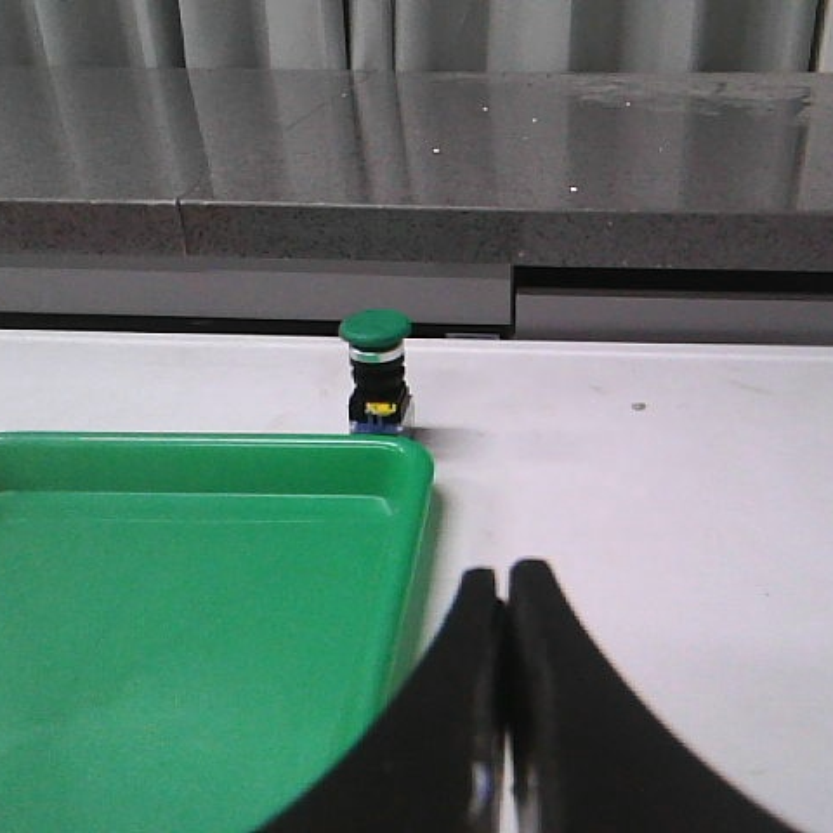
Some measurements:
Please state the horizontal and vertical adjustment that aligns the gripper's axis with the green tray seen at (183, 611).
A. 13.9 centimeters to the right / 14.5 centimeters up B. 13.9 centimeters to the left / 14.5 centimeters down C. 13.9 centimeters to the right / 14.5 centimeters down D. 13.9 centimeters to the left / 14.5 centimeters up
B. 13.9 centimeters to the left / 14.5 centimeters down
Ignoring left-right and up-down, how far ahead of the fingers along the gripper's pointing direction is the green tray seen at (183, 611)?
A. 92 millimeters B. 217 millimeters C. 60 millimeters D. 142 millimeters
B. 217 millimeters
